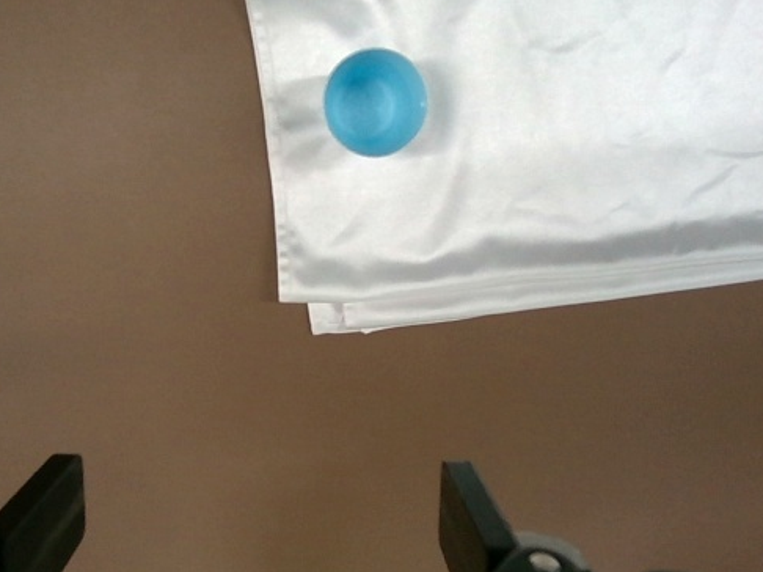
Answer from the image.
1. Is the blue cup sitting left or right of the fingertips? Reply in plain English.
The side of the gripper that the blue cup is on is the right.
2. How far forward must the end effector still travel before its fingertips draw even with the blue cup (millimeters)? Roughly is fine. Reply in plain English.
The fingertips would draw even with the blue cup after a forward move of 286mm.
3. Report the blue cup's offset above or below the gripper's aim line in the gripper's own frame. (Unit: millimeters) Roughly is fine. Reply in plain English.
To bring the jaws onto the blue cup vertically in the wrist view, the gripper should travel 156mm up.
